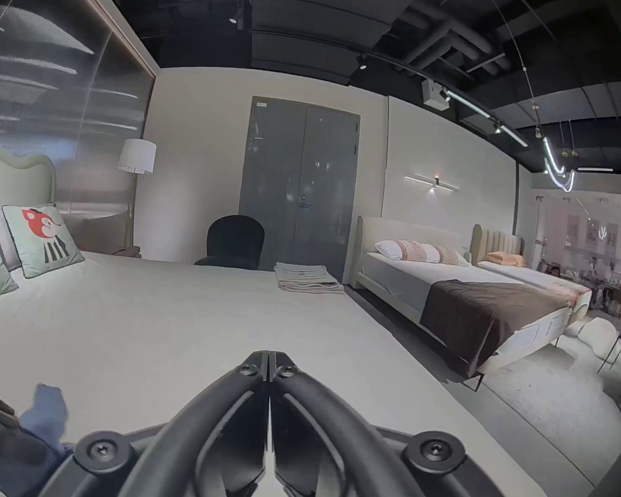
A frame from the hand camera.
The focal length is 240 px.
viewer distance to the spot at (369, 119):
2.93m
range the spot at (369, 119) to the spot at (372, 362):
3.21m
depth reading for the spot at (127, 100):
1.71m
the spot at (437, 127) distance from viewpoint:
3.19m
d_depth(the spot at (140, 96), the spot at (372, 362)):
1.38m
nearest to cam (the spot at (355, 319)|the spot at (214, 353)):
the spot at (214, 353)
